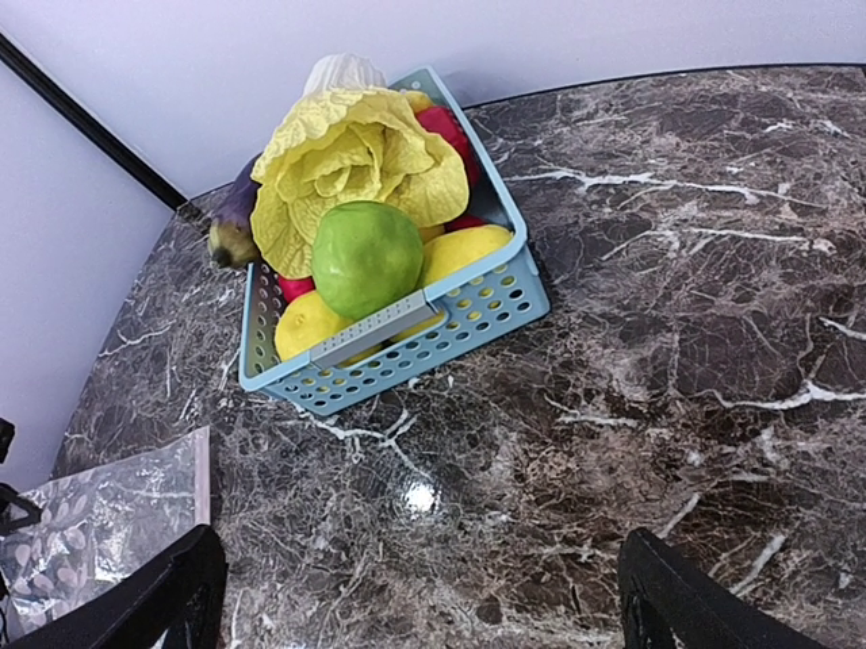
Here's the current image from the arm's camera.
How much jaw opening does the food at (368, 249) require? The breadth of the food at (368, 249) is about 2.6 inches.
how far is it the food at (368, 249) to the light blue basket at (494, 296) The food at (368, 249) and the light blue basket at (494, 296) sit about 3.1 inches from each other.
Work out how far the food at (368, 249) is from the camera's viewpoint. The camera sees the food at (368, 249) at a depth of 9.9 inches.
